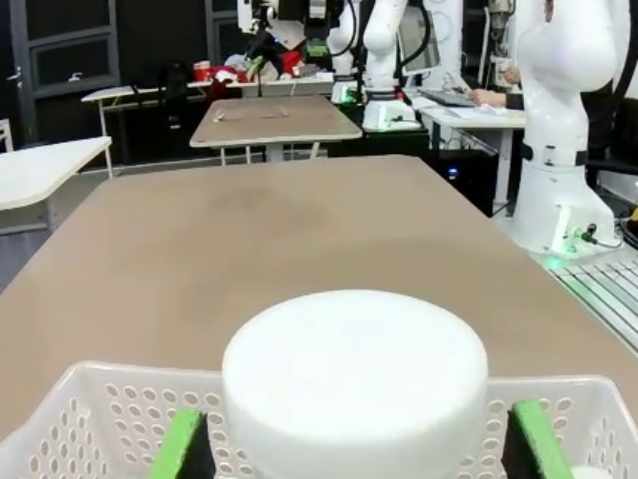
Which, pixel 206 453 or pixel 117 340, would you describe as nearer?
pixel 206 453

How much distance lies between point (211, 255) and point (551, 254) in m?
0.568

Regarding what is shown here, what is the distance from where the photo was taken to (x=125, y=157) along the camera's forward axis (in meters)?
4.354

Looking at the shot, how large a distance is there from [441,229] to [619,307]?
0.323 m

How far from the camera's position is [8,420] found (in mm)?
332

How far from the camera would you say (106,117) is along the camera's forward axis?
416.9 centimetres

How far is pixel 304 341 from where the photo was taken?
0.116m

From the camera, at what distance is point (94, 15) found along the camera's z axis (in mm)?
4161

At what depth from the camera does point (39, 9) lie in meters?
4.053

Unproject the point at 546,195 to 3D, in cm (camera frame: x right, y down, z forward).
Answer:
(37.8, -7.8, 84.1)

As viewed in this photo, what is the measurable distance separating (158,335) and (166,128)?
163.30 inches

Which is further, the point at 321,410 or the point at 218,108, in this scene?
the point at 218,108

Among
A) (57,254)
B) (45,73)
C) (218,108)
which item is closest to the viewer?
(57,254)

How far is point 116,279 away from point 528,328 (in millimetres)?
414

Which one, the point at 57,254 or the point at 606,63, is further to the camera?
the point at 606,63

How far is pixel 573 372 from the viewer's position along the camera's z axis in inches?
14.21

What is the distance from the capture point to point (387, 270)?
542 mm

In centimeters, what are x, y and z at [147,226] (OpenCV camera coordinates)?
(-23.2, -2.0, 70.3)

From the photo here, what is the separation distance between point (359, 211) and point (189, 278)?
0.268 meters

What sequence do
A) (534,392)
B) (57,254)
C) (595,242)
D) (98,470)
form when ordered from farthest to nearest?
(595,242)
(57,254)
(98,470)
(534,392)

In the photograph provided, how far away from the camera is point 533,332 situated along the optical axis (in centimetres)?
41.5

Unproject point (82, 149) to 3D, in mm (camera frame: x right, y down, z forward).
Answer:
(-611, -237, 1287)

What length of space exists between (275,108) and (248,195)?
5.585 feet
